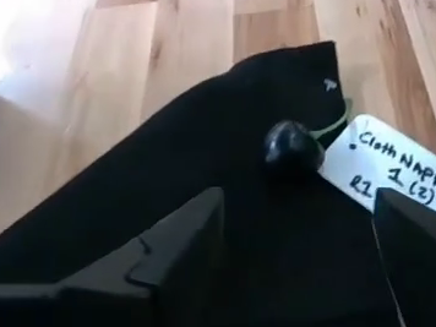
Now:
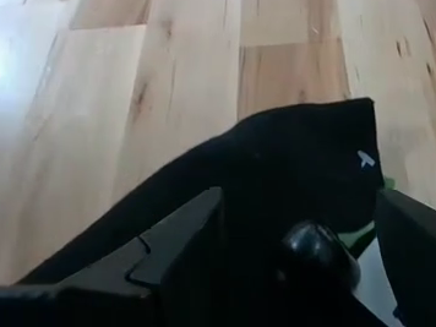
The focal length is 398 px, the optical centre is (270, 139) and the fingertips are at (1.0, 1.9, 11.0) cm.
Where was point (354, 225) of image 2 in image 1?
[321, 128]
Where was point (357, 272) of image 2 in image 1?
[322, 156]
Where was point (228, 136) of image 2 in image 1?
[225, 75]
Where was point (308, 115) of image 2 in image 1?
[286, 57]
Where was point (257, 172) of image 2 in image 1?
[248, 96]
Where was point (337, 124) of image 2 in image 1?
[308, 61]
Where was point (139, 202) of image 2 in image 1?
[159, 120]
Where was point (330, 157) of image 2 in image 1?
[302, 84]
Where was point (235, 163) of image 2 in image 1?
[231, 92]
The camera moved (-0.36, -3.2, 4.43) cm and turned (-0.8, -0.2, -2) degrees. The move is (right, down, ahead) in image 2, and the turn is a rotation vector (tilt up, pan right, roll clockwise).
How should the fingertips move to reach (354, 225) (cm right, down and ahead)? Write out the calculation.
Match in image 1: (321, 128)
Lens distortion: small
Corrected for the turn = (321, 128) rotated by (0.8, 0.2, 2) degrees = (323, 124)
Parallax in y = 124 - 225 = -101 px
Pixels from centre = 124 - 139 = -15 px
Depth = (focal length * move down - pixels from centre * move ahead) / parallax = (398 * (-3.2) - (-15) * 4.43) / (-101) = (-1273.6 - (-66.45)) / (-101) = -1207.15 / (-101) = 12.0 cm
Right of the camera = (x - centre x) * depth / focal length = (354 - 270) * 12.0 / 398 = 2.5 cm
Down from the camera = (y - centre y) * depth / focal length = (225 - 139) * 12.0 / 398 = 2.6 cm
Offset = (right, down, depth) - fingertips = (2.5, 2.6, 12.0) - (1.0, 1.9, 11.0) = (1.5, 0.7, 1.0) cm
Is that point where the fingertips would close? maybe
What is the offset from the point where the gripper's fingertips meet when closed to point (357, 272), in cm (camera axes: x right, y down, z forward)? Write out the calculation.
Match in image 1: (322, 156)
Lens distortion: small
Corrected for the turn = (322, 156) rotated by (0.8, 0.2, 2) degrees = (323, 152)
Parallax in y = 152 - 272 = -120 px
Pixels from centre = 152 - 139 = 13 px
Depth = (focal length * move down - pixels from centre * move ahead) / parallax = (398 * (-3.2) - 13 * 4.43) / (-120) = (-1273.6 - 57.59) / (-120) = -1331.19 / (-120) = 11.1 cm
Right of the camera = (x - centre x) * depth / focal length = (357 - 270) * 11.1 / 398 = 2.4 cm
Down from the camera = (y - centre y) * depth / focal length = (272 - 139) * 11.1 / 398 = 3.7 cm
Offset = (right, down, depth) - fingertips = (2.4, 3.7, 11.1) - (1.0, 1.9, 11.0) = (1.4, 1.8, 0.1) cm
Is that point where the fingertips would close? maybe
